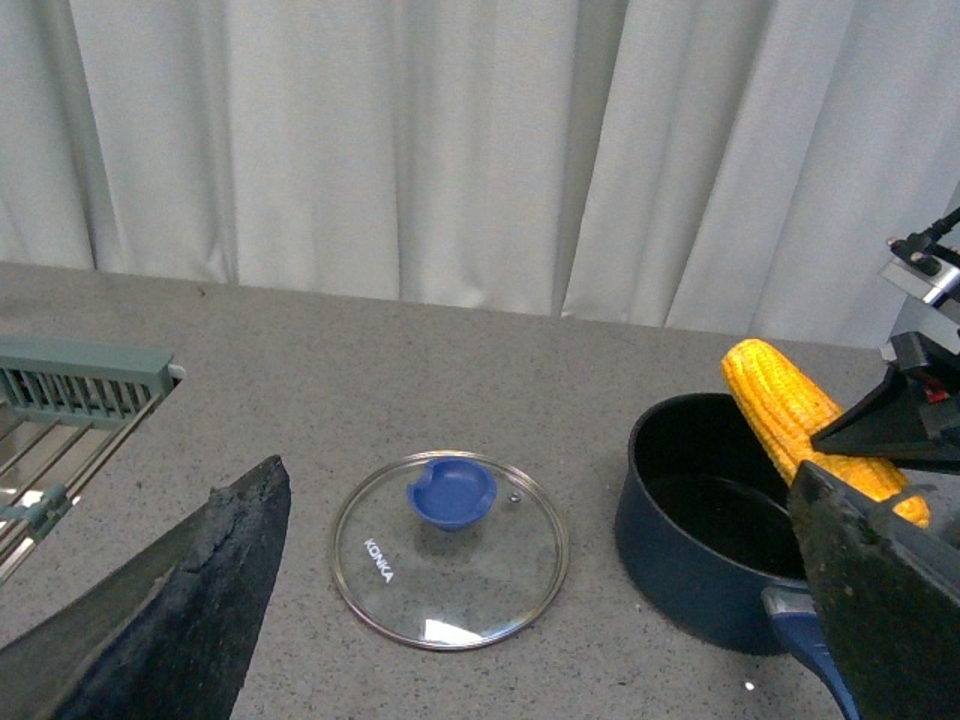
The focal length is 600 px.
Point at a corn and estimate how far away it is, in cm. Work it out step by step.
Position in the image: (782, 404)
Edge pixels: (772, 460), (835, 402)
Apparent size = sqrt((835 - 772)^2 + (460 - 402)^2) = 86 px
True size: about 4.9 cm
Distance from the camera = focal length * true size / apparent size = 600 * 4.9 / 86 = 34.2 cm
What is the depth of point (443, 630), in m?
0.37
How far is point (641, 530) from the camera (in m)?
0.39
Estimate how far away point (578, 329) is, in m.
0.70
